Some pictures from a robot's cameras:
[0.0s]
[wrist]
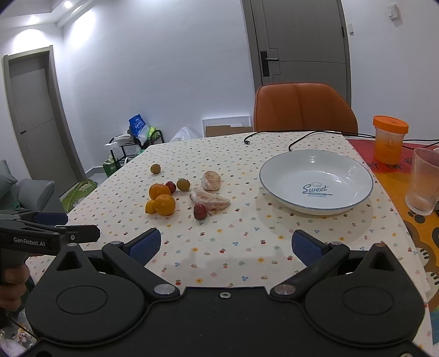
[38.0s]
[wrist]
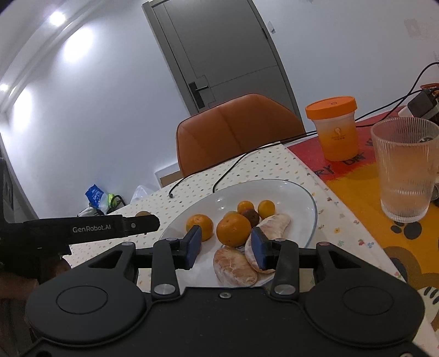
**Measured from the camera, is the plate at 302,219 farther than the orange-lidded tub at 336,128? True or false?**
false

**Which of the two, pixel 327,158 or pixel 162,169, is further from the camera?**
pixel 162,169

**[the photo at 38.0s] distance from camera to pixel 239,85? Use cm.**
roughly 157.4 centimeters

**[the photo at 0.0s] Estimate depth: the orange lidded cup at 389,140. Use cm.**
roughly 37.0 centimeters

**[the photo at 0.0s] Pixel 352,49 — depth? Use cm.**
roughly 119.4 centimeters

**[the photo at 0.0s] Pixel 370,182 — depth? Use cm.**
roughly 28.7 centimeters

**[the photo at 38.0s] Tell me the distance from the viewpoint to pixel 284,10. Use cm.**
roughly 93.3 centimeters

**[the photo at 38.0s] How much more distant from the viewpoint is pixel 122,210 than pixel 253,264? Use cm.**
roughly 39.5 centimeters

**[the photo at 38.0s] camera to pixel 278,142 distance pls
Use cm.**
roughly 55.3 centimeters

